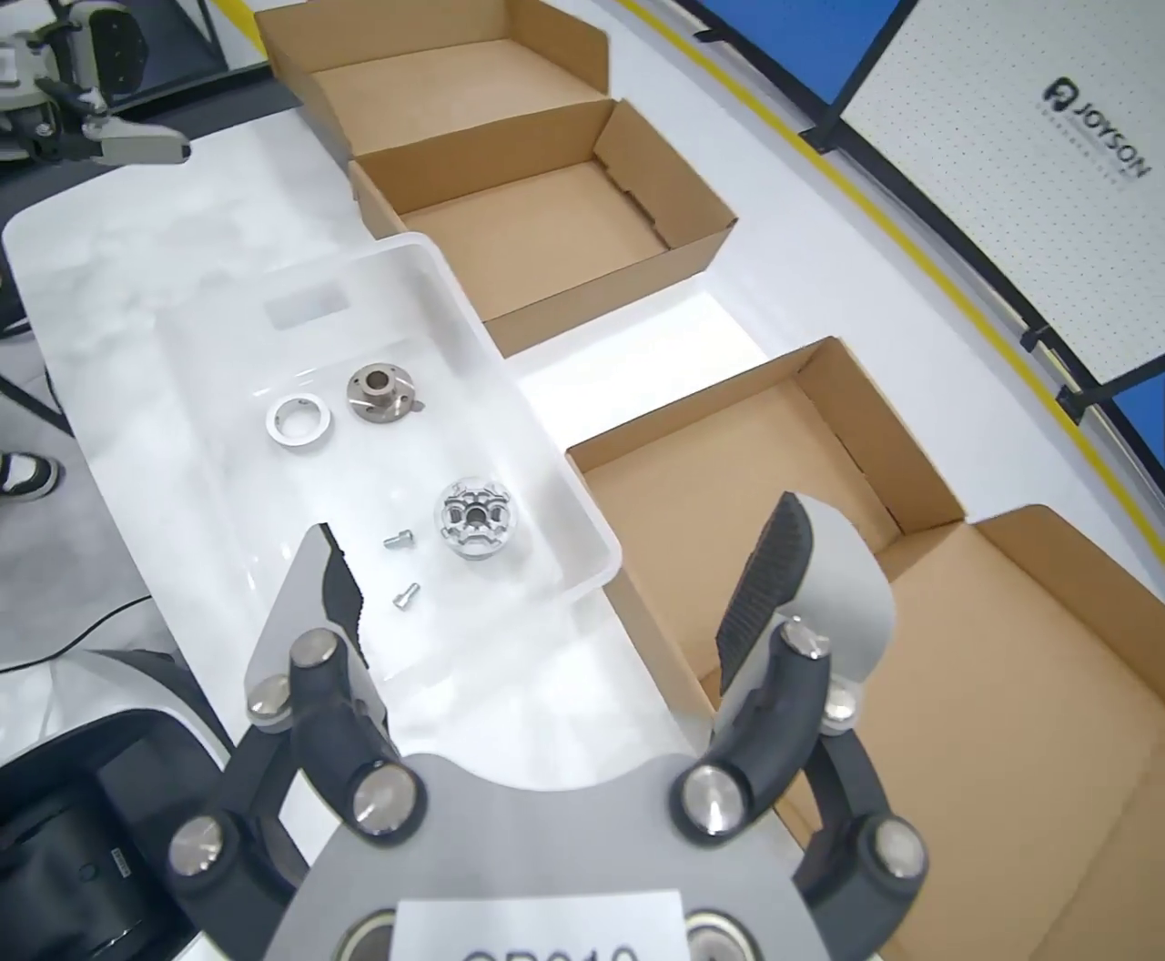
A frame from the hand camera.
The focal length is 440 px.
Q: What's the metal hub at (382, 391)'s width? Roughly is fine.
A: Just about 5 cm.
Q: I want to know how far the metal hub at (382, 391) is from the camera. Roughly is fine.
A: Looks like 36 cm.
